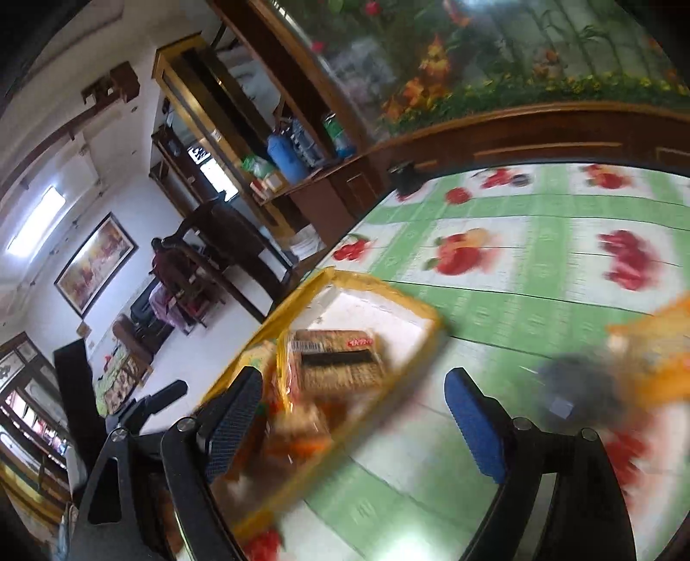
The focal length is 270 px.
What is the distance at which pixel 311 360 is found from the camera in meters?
0.200

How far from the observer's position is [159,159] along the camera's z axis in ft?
10.617

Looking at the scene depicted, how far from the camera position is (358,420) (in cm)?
16.3

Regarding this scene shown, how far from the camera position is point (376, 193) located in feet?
4.527

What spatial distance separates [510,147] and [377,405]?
43.22 inches

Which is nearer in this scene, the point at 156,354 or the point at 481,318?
the point at 481,318

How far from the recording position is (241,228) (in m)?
1.065

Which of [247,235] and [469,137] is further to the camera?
[247,235]

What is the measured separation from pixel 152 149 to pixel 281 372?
4.561m

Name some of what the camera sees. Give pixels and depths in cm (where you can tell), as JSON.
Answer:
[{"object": "tray", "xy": [388, 289], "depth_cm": 24.5}, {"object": "blurred orange packet", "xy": [656, 345]}, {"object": "brown barcode packet", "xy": [341, 358], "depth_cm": 20.7}]

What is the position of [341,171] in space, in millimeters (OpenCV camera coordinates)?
(-54, -667, 1306)

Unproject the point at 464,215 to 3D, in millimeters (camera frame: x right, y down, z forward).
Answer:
(155, -111, 331)

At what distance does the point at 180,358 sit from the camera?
9.013 feet

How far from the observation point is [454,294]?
24.8 cm

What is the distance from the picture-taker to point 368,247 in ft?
1.332

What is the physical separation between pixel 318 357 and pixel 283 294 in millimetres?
943

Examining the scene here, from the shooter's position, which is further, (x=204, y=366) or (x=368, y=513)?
(x=204, y=366)

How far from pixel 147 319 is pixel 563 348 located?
504.8 centimetres
